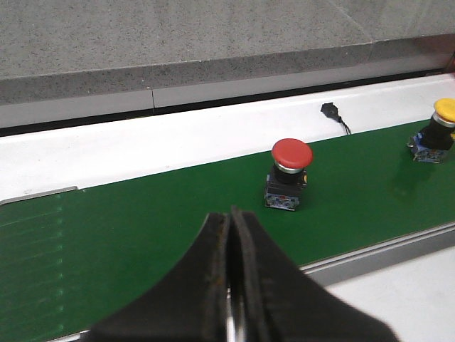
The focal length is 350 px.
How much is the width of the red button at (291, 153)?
I'd say 0.037 m.

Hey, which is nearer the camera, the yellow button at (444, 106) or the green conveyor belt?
The green conveyor belt is closer.

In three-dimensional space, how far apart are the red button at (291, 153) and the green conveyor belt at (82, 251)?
Approximately 0.214 m.

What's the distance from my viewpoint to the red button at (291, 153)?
It's roughly 0.319 m from the lens.

